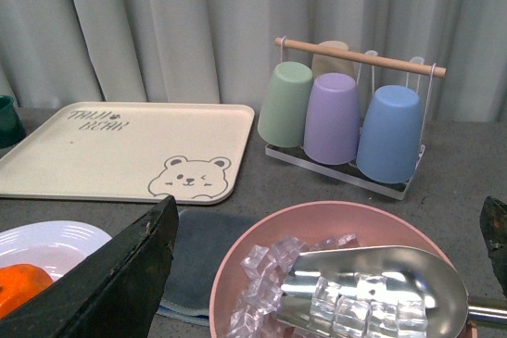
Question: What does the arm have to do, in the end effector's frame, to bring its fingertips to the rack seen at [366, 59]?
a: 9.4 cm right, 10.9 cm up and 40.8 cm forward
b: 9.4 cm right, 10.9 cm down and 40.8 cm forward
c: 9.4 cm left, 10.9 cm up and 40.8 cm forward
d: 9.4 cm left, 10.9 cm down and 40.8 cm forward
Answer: b

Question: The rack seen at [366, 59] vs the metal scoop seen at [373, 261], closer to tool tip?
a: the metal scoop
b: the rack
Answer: a

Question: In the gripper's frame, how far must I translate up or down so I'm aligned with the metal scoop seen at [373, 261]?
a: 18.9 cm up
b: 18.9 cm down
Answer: b

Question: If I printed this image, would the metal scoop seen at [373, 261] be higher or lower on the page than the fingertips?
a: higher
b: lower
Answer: b

